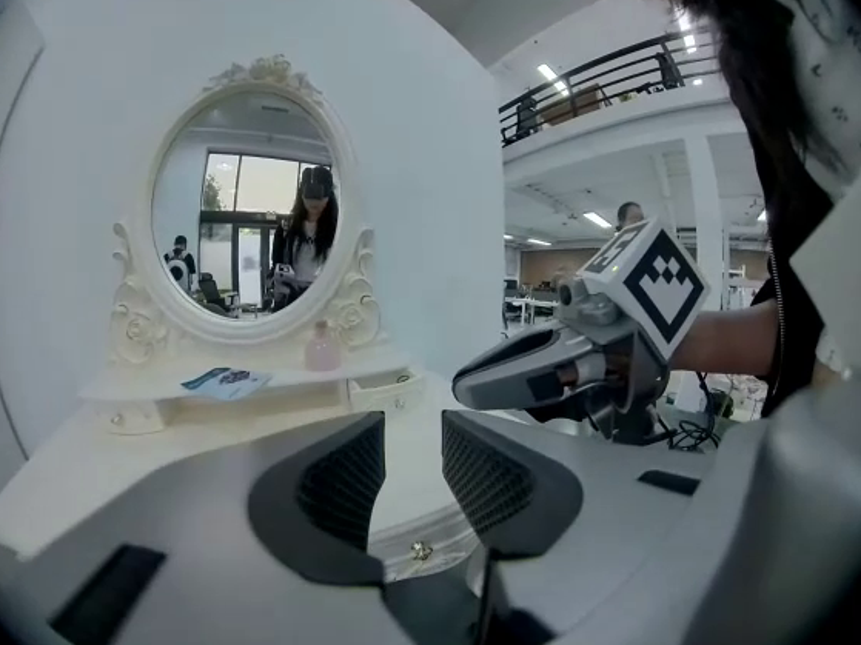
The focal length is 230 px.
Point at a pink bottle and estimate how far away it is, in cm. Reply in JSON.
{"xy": [321, 350], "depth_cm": 45.9}
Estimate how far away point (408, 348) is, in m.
0.722
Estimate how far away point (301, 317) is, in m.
0.502
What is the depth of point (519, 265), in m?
4.757
